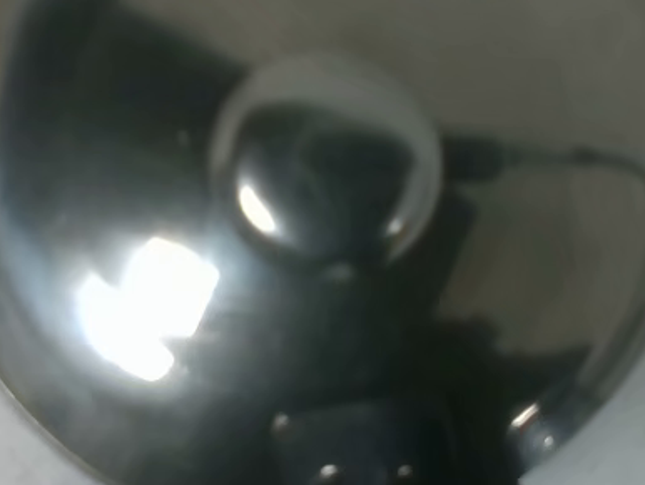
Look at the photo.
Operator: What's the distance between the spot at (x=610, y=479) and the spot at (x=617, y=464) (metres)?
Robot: About 0.003 metres.
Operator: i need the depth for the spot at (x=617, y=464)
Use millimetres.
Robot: About 187 millimetres.
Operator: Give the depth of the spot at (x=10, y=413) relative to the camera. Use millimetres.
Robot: About 191 millimetres.
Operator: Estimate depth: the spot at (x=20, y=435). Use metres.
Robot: About 0.192 metres.
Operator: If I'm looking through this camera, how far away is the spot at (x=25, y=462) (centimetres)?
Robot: About 19.2 centimetres.
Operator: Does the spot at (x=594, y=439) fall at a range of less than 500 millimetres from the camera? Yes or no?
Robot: Yes.
